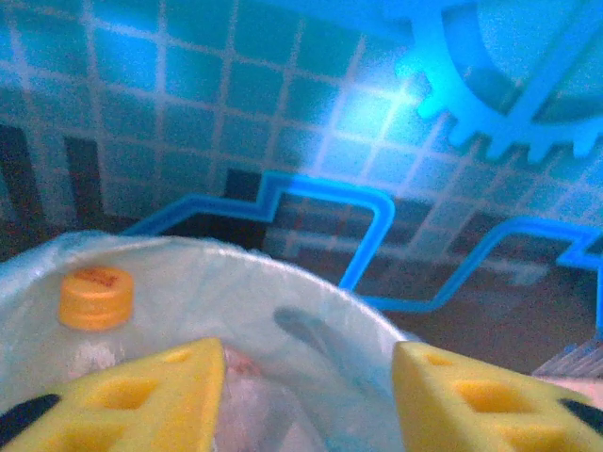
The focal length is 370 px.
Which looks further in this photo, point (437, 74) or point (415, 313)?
point (415, 313)

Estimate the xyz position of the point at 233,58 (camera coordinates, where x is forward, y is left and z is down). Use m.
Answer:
(0.215, 0.040, -0.098)

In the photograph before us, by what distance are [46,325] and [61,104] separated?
0.457 ft

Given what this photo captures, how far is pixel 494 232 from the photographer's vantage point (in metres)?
0.342

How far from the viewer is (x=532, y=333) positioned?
484 millimetres

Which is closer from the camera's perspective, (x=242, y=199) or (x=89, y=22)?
(x=89, y=22)

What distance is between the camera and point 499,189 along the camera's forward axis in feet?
1.003

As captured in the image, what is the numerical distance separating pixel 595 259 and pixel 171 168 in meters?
0.430

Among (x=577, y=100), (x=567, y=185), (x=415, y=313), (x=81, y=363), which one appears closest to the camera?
(x=81, y=363)

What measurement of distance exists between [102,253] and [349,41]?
0.582ft

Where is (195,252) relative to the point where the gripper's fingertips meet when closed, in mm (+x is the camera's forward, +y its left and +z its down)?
(100, 57, -20)

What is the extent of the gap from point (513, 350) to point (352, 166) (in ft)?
1.364

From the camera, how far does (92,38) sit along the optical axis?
0.200m

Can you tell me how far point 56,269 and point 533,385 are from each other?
0.171 meters

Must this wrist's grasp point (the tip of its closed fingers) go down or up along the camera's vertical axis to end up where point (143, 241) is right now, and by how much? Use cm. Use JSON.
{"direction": "up", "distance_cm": 2.6}

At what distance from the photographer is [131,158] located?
0.832 feet

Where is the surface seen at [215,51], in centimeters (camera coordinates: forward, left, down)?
(21.2, 5.0, -10.1)

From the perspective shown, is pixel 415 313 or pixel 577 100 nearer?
pixel 577 100

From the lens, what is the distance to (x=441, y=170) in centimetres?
28.7

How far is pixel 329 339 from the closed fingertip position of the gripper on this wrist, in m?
0.124

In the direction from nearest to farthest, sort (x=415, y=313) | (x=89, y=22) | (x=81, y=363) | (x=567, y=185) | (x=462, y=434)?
(x=462, y=434) → (x=81, y=363) → (x=89, y=22) → (x=567, y=185) → (x=415, y=313)

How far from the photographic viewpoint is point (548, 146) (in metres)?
0.280

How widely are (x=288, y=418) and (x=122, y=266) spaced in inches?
5.46

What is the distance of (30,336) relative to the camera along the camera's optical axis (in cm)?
15.4

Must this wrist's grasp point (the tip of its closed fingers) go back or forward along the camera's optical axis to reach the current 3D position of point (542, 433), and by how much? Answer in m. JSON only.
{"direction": "back", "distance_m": 0.037}

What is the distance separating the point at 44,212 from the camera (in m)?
0.277

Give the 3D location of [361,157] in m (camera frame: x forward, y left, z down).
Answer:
(0.272, -0.044, -0.050)
